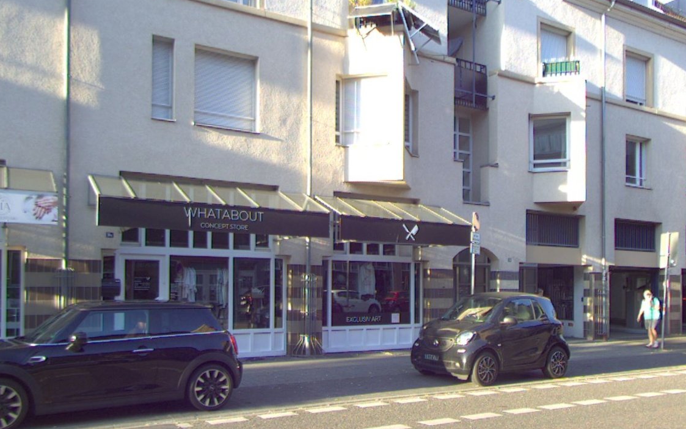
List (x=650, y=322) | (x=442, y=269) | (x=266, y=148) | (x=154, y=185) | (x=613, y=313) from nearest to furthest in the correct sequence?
1. (x=154, y=185)
2. (x=266, y=148)
3. (x=442, y=269)
4. (x=650, y=322)
5. (x=613, y=313)

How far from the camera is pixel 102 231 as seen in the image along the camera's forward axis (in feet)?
38.4

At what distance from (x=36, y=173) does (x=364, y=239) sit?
7169mm

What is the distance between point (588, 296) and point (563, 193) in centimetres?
359

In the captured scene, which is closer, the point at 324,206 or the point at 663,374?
the point at 663,374

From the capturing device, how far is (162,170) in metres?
12.4

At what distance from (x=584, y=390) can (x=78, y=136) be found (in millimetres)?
10029

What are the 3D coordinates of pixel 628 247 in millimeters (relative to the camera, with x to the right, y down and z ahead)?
(10758, 1194, 22662)

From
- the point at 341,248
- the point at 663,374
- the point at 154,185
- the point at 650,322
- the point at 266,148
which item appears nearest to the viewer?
the point at 663,374

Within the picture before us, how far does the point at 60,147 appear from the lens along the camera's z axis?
11389mm

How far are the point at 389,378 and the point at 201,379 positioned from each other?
3699 mm

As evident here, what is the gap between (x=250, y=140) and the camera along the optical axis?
44.4 ft

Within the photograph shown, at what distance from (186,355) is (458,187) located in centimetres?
1274

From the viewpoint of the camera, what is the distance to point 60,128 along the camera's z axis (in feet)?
37.4

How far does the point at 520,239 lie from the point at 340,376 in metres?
9.03

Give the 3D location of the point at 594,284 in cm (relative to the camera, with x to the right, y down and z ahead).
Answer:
(797, 215, 1899)

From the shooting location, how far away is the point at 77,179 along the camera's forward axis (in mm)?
11598

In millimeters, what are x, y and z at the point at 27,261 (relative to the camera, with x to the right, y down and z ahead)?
(-5784, 841, 11004)

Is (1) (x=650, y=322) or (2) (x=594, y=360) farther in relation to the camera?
(1) (x=650, y=322)

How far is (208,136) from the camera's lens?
1304 cm

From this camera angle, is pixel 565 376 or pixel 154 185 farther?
pixel 154 185

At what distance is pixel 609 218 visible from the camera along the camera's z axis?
64.4ft

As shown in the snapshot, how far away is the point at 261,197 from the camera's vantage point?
13690 millimetres
